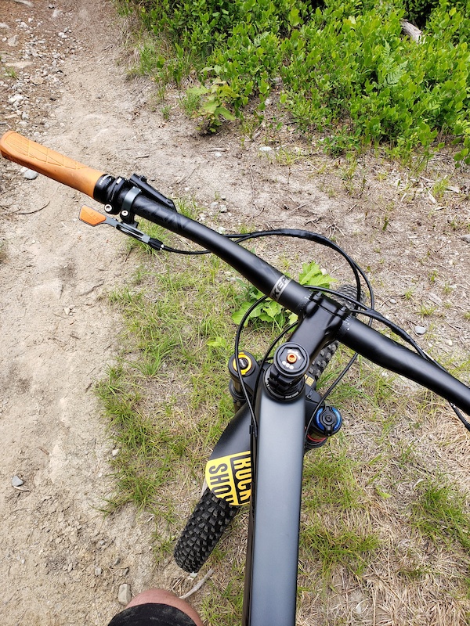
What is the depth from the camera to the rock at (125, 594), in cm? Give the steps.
Opposite edges: (125, 583), (124, 605)
Actual size across the view ≈ 5.7 cm
Size in the image = sqrt((125 - 124)^2 + (605 - 583)^2) = 22 px
Focal length ≈ 470 px
Depth = focal length * actual size / size in the image = 470 * 5.7 / 22 = 121.8 cm
